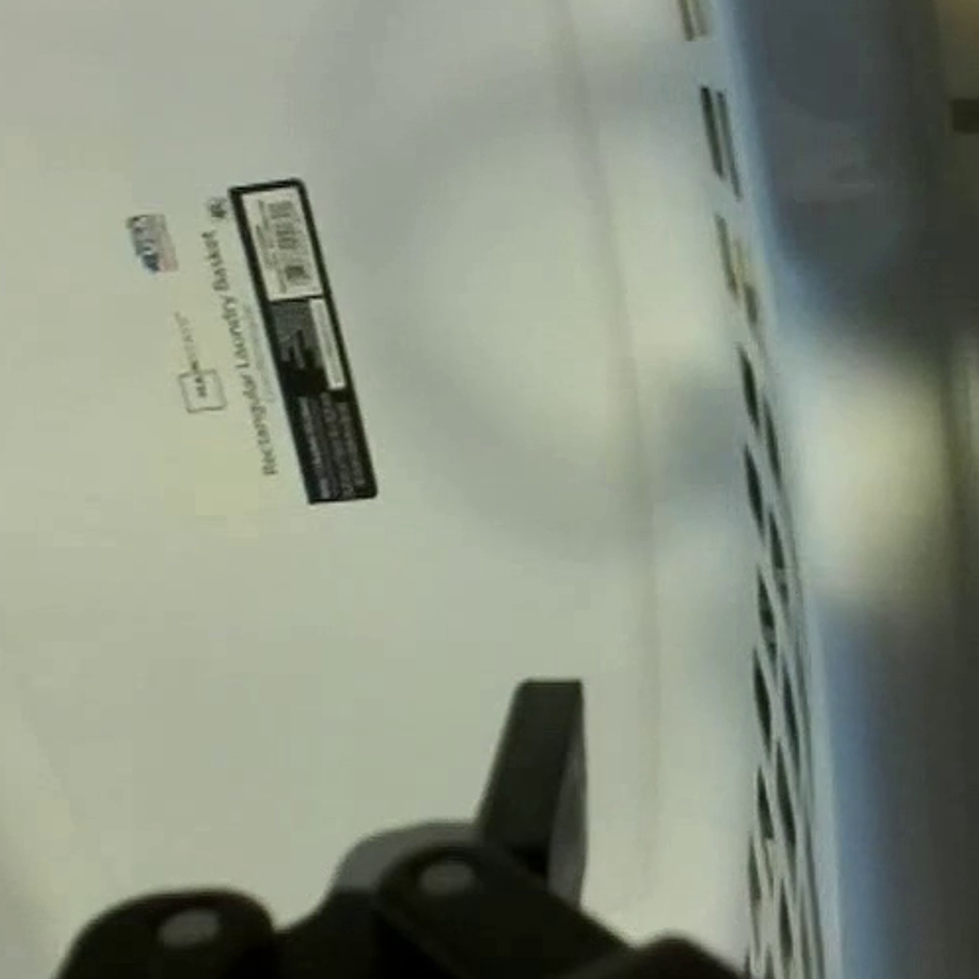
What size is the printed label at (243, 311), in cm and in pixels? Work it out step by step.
Actual size: about 8.4 cm
Endpoints: (212, 195), (286, 466)
Size in the image = sqrt((286 - 212)^2 + (466 - 195)^2) = 281 px
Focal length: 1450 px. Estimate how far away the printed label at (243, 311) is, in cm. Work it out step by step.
Depth = focal length * actual size / size in the image = 1450 * 8.4 / 281 = 43.3 cm
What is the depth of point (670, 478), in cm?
44.3
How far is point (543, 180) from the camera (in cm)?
41.5
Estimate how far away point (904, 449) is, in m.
0.178
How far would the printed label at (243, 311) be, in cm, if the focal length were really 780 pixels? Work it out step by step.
Depth = focal length * actual size / size in the image = 780 * 8.4 / 281 = 23.3 cm
